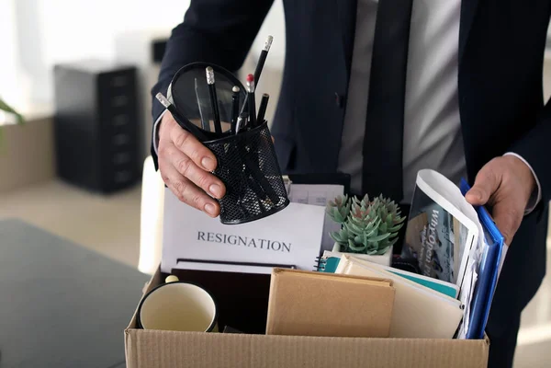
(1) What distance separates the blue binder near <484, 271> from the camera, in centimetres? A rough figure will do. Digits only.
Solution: 102
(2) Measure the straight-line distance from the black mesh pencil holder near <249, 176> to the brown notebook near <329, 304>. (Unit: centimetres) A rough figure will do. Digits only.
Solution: 18
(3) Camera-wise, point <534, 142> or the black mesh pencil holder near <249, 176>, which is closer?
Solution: black mesh pencil holder near <249, 176>
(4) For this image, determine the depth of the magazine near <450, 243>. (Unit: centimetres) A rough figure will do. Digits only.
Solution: 113
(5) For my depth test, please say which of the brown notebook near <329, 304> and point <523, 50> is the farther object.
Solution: point <523, 50>
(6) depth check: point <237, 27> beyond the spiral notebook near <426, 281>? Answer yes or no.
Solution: yes
